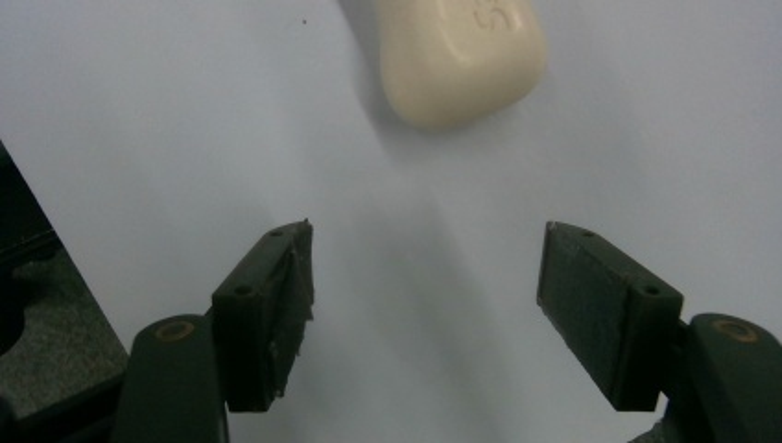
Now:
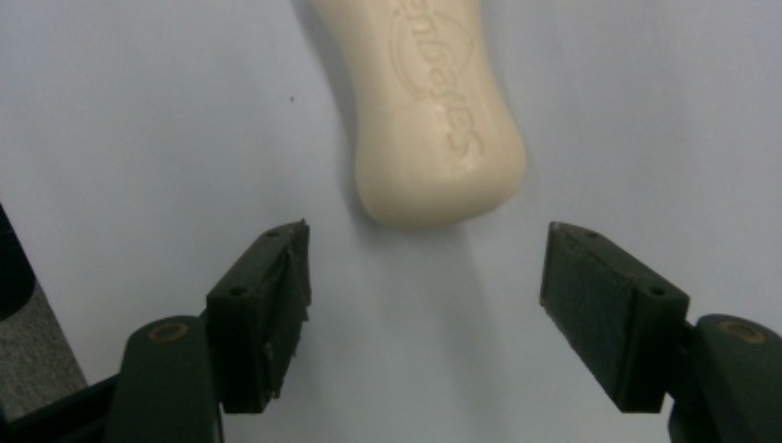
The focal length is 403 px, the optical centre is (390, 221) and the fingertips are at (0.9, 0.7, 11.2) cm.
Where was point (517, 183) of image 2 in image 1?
[541, 70]
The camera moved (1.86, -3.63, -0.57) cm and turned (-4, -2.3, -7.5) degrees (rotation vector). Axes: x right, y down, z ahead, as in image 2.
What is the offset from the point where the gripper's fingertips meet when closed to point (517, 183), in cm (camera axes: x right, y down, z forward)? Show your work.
Match in image 1: (541, 70)
Lens distortion: small
Without the rotation = (541, 70) rotated by (4, 2.3, 7.5) degrees = (586, 57)
Parallax in y = 57 − 183 = -126 px
Pixels from centre = 57 − 221 = -164 px
Depth = (focal length × move down − pixels from centre × move ahead) / parallax = (403 × (-3.63) − (-164) × (-0.57)) / (-126) = (-1462.89 − 93.48) / (-126) = -1556.37 / (-126) = 12.4 cm
Right of the camera = (x − centre x) × depth / focal length = (517 − 390) × 12.4 / 403 = 3.9 cm
Down from the camera = (y − centre y) × depth / focal length = (183 − 221) × 12.4 / 403 = -1.2 cm
Offset = (right, down, depth) − fingertips = (3.9, -1.2, 12.4) − (0.9, 0.7, 11.2) = (3.0, -1.9, 1.2) cm
Between the fingers? no
